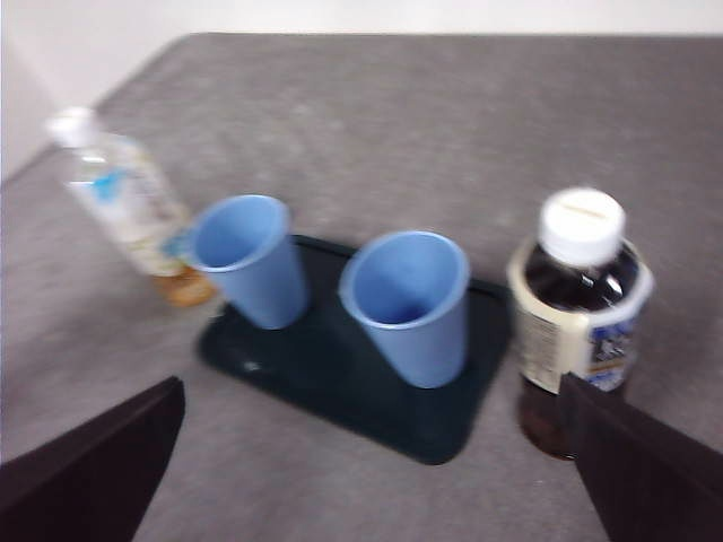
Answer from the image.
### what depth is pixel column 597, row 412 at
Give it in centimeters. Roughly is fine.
Approx. 10 centimeters.

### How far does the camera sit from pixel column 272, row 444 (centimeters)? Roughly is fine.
Approx. 40 centimeters.

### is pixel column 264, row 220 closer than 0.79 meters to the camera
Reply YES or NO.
YES.

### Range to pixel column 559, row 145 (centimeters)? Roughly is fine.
Approx. 54 centimeters.

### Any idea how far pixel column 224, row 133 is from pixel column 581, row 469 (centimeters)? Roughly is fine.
Approx. 70 centimeters.

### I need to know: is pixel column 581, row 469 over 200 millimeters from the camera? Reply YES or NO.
NO.

